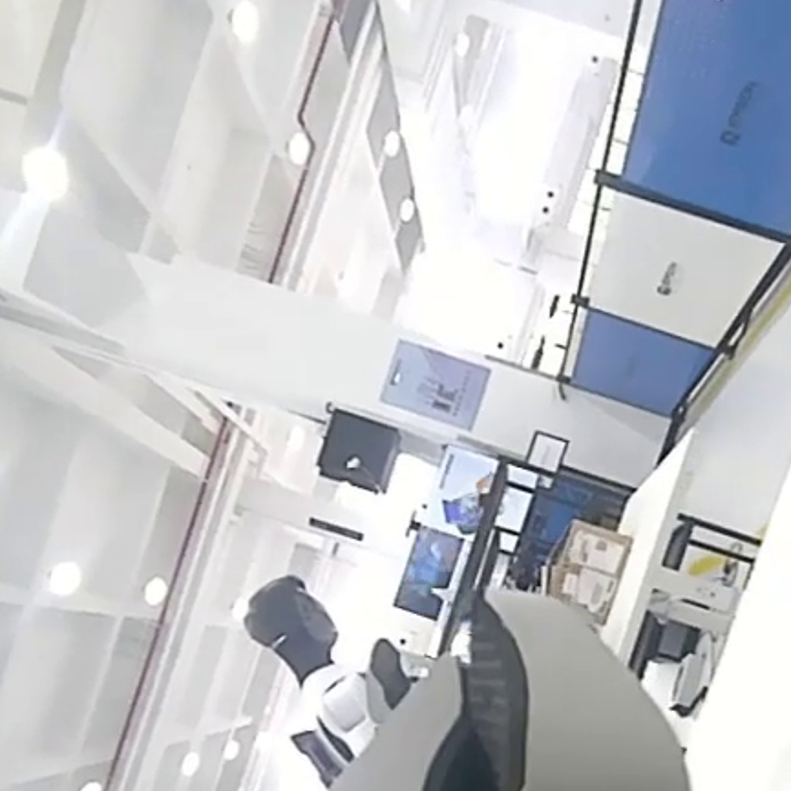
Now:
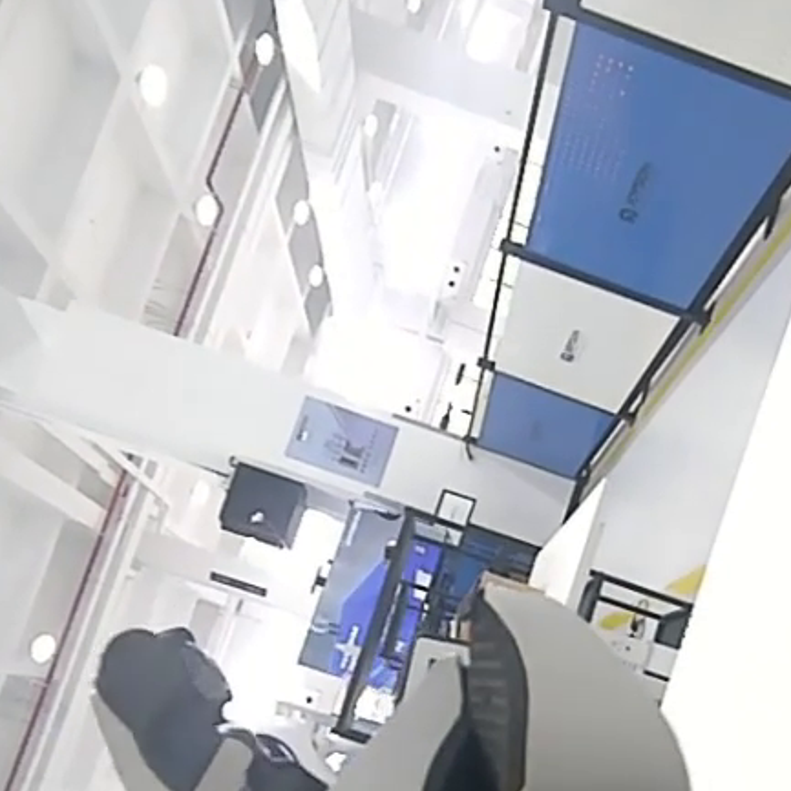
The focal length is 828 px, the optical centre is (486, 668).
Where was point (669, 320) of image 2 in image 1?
[772, 247]
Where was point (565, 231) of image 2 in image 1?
[662, 158]
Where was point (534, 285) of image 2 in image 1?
[630, 216]
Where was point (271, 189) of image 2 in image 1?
[361, 120]
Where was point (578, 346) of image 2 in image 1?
[675, 278]
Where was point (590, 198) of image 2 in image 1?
[690, 122]
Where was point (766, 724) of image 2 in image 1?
out of view
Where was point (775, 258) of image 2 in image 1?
out of view
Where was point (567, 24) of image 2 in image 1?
out of view
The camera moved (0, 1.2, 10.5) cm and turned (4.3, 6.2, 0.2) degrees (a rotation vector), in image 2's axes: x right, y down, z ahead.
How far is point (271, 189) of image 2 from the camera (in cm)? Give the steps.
In image 1: (361, 120)
Lens distortion: small
Without the rotation = (361, 120) rotated by (-4.3, -6.2, -0.2) degrees = (274, 195)
Parallax in y = 195 - 189 = 6 px, too small to triangulate
Depth ≈ 651.2 cm
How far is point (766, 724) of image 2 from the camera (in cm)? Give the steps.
In image 1: out of view, so can't triangulate
Depth ≈ 44.9 cm
